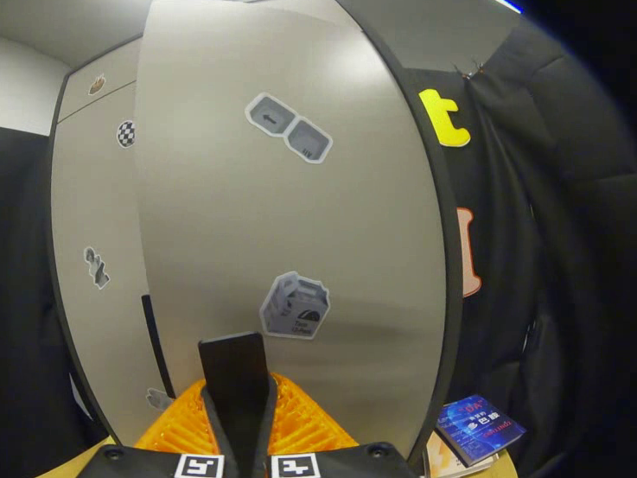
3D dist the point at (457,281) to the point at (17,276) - 55.1 in.
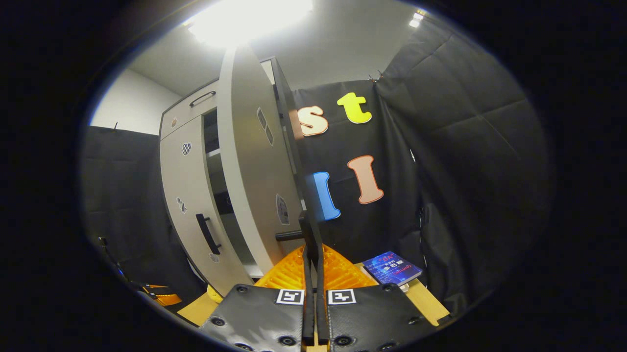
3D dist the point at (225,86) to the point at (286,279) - 6.8 in.
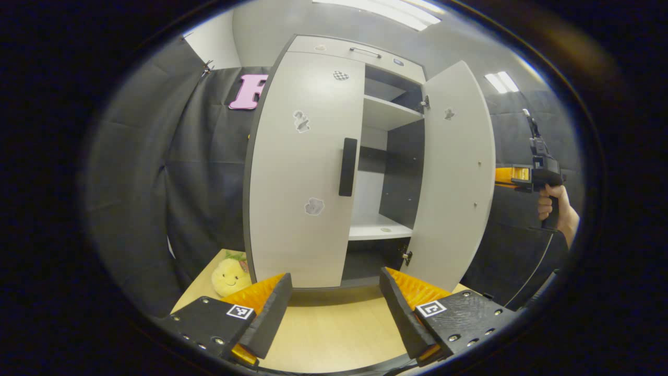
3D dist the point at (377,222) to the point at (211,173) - 36.0 in.
